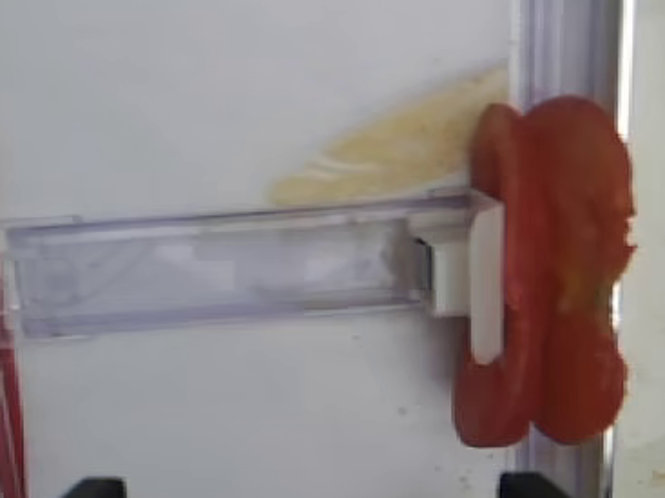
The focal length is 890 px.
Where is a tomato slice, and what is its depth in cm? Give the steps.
Position in the image: (495, 395)
Edges: (495, 446), (519, 115)
Span in the image = sqrt((519 - 495)**2 + (446 - 115)**2) = 332 px
Actual span ~ 8.7 cm
Distance from the camera = focal length * actual span / span in the image = 890 * 8.7 / 332 = 23.3 cm
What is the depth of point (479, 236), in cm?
22.2
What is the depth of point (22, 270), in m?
0.27
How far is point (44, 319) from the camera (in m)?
0.27
